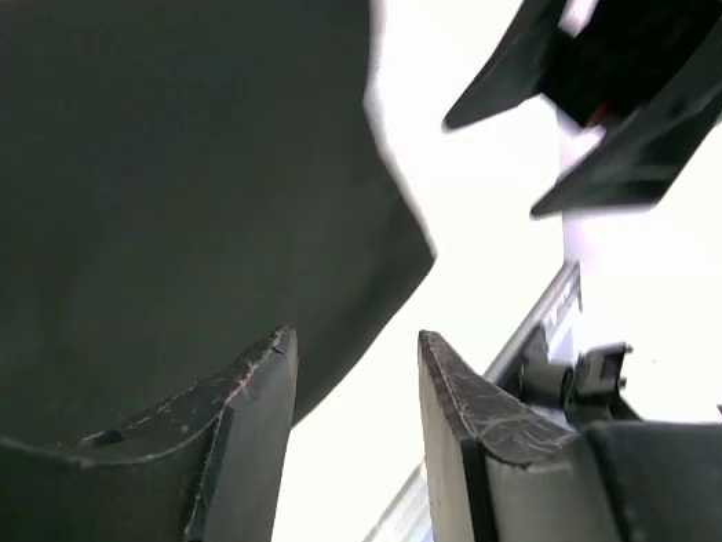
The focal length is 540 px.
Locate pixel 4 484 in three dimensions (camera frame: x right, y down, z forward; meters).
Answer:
(-0.026, 0.015, 0.039)

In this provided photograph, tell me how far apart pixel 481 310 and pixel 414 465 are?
19.2 centimetres

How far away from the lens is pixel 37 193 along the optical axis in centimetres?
23.0

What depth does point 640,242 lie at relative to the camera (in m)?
0.821

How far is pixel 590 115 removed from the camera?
0.299 metres

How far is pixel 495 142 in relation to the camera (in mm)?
611

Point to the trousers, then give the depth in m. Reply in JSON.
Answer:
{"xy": [152, 152], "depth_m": 0.272}

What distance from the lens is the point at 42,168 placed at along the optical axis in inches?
9.09

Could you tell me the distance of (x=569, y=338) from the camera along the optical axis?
0.870m

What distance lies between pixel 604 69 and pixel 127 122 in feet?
0.801

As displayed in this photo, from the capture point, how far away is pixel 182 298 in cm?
28.8

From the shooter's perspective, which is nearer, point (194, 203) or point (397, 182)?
point (194, 203)

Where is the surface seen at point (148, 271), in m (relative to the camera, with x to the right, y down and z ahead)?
(-0.106, 0.000, 0.271)

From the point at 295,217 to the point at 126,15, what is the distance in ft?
0.480

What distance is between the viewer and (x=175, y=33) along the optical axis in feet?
0.922

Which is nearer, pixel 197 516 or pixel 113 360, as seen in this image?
pixel 197 516

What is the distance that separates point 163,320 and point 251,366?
185 mm

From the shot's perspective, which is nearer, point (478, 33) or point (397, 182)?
point (397, 182)
